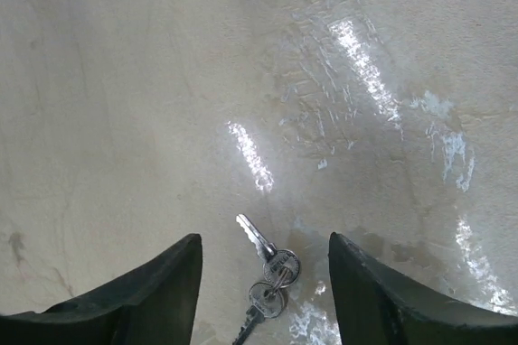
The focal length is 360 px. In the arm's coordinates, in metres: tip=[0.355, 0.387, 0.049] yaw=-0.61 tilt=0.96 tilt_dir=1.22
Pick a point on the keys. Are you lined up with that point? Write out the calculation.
Keys: pixel (269, 279)
Going straight down, the gripper lands at: (287, 236)
Offset right in the image ≈ -0.010 m
Offset up in the image ≈ -0.023 m
Image right, in the arm's axes = (cos(yaw), sin(yaw)) = (cos(-0.61), sin(-0.61)) = (0.820, -0.573)
Image up, in the arm's axes = (-sin(yaw), cos(yaw)) = (0.573, 0.820)
Move = offset right · image right + offset up · image up = -0.010 · (0.820, -0.573) + (-0.023) · (0.573, 0.820) = (-0.021, -0.013) m
Target = tip + move = (0.355, 0.387) + (-0.021, -0.013) = (0.334, 0.374) m
Length of the move = √((-0.021)² + (-0.013)²) = 0.025 m
Lined up (within 0.02 m)? 0.025 ≥ 0.02, so no
